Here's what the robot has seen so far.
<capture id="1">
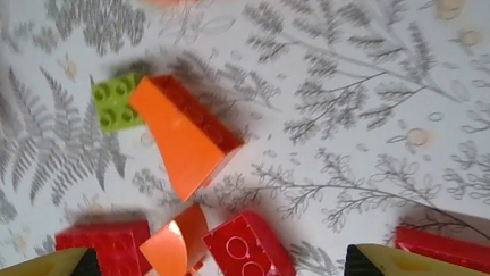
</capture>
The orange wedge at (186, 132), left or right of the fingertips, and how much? 17 millimetres left
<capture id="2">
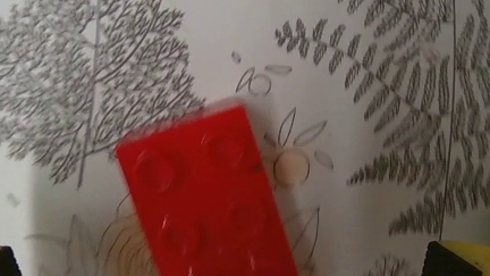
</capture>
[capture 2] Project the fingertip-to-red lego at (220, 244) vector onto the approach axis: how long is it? 10 millimetres
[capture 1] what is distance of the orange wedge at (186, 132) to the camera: 240 millimetres
